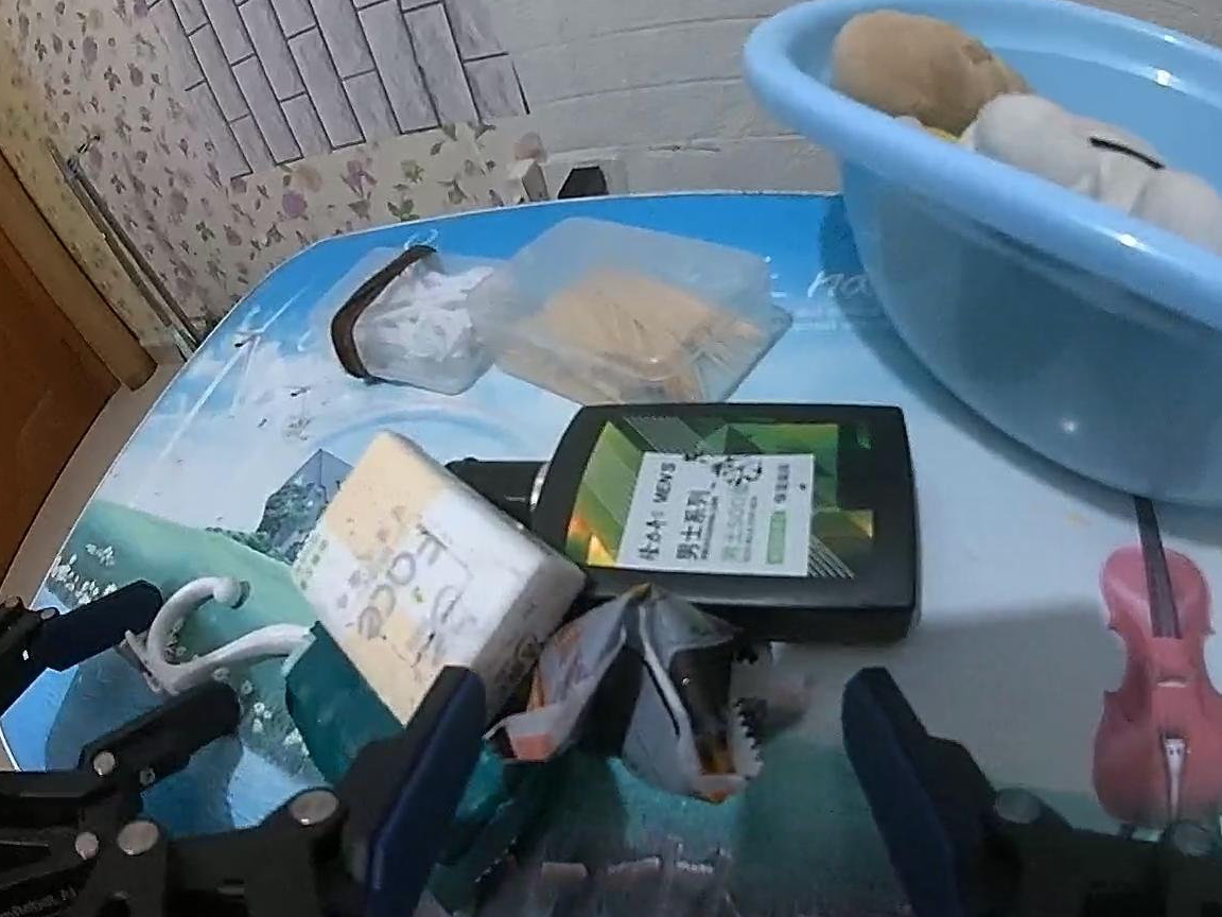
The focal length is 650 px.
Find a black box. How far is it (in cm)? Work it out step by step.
Position in the image: (736, 521)
Endpoints: (532, 516), (917, 525)
Size in pixels = √((917 − 532)² + (525 − 516)²) = 385 px
Physical size ≈ 8.7 cm
Distance = focal length × physical size ÷ size in pixels = 650 × 8.7 ÷ 385 = 14.7 cm
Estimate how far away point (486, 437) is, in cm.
20.8
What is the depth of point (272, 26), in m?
0.621
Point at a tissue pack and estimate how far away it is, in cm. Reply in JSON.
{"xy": [431, 571], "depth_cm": 12.7}
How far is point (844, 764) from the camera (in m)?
0.127
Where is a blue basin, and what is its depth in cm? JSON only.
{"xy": [1151, 297], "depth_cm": 7.1}
